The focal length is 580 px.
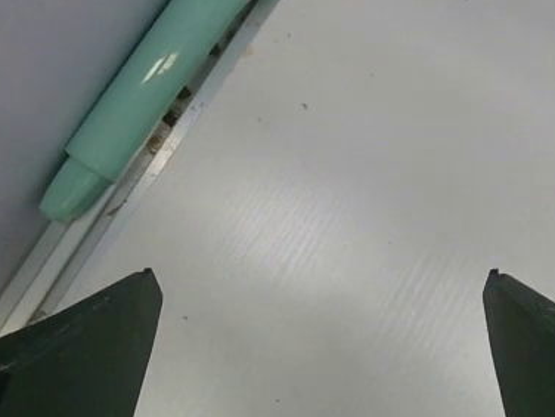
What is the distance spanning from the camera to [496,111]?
1.128 ft

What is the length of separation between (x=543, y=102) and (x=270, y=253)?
19.3 cm

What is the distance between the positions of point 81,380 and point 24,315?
269mm

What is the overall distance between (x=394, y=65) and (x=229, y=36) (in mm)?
104

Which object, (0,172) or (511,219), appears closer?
(0,172)

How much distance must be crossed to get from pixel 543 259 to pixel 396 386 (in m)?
0.117

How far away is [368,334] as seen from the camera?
1.074 feet

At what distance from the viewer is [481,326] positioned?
0.328m

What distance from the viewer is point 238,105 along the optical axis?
344 mm

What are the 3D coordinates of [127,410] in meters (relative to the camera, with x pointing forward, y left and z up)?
(0.134, 0.033, -0.045)

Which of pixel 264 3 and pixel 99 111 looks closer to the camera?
pixel 99 111

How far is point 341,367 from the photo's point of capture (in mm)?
325

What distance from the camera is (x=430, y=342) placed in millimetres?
327

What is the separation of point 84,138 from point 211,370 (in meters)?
0.145

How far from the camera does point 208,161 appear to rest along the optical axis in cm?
34.0

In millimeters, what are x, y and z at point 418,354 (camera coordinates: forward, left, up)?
(326, -82, -84)

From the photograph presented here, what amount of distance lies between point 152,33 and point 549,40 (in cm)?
24.3

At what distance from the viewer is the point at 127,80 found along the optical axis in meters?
0.334

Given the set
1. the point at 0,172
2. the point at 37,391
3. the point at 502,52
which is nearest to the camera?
the point at 37,391

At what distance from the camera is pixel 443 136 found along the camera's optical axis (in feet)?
1.122

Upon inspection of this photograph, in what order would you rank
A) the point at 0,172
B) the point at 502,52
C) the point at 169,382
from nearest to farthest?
1. the point at 0,172
2. the point at 169,382
3. the point at 502,52

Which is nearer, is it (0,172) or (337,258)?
(0,172)

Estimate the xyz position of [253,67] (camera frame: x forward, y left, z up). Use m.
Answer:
(0.347, 0.014, 0.083)
